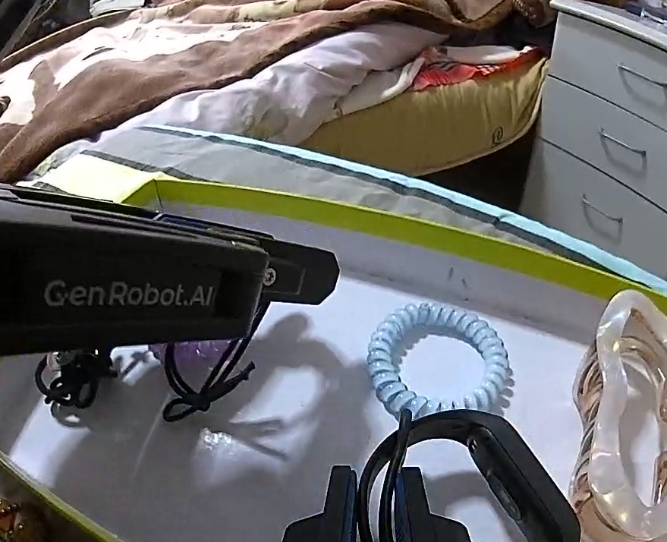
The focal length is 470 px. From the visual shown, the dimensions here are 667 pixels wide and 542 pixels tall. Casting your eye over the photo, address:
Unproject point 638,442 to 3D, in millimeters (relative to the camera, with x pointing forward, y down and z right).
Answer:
(138, 59, 113)

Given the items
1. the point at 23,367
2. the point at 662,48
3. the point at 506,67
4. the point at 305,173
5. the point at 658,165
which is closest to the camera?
the point at 23,367

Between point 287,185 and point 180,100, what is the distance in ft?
1.22

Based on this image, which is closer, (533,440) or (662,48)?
(533,440)

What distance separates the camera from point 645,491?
12.3 cm

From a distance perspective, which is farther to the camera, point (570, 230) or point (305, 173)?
point (570, 230)

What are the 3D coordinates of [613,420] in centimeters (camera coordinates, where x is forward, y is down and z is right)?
(11.1, 4.0, 8.0)

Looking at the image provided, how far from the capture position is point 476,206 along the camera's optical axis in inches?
9.92

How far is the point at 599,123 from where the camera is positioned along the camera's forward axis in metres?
0.74

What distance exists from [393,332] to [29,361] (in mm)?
155

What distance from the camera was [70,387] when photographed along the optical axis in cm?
15.5

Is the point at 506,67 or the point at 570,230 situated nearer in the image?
the point at 506,67

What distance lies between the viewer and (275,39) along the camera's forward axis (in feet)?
2.60

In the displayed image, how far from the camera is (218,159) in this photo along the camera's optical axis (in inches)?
12.15

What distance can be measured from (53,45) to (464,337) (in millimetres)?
1896

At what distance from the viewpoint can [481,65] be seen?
81.1 centimetres

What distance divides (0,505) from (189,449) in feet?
0.27

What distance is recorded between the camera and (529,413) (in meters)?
0.15

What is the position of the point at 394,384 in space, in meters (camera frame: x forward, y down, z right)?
(0.157, 0.039, 0.021)

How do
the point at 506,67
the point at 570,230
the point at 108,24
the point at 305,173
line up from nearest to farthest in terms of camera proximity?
the point at 305,173 → the point at 506,67 → the point at 570,230 → the point at 108,24

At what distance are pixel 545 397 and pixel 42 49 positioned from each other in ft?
6.35

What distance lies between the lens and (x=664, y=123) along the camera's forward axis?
0.62 meters

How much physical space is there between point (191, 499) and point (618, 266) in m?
0.23
